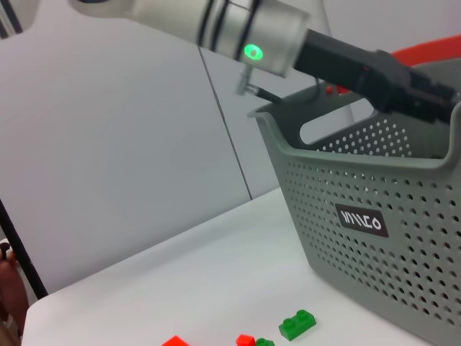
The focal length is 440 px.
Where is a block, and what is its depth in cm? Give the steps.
Position in the image: (295, 326)
Opposite edges: (281, 334), (311, 315)
Span in the image = √((311 − 281)² + (334 − 315)²) = 36 px
True span ≈ 3.4 cm
Depth = focal length × true span / span in the image = 440 × 3.4 / 36 = 41.6 cm
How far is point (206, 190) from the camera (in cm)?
80.3
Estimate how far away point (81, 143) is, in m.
0.72
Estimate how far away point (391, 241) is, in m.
0.32
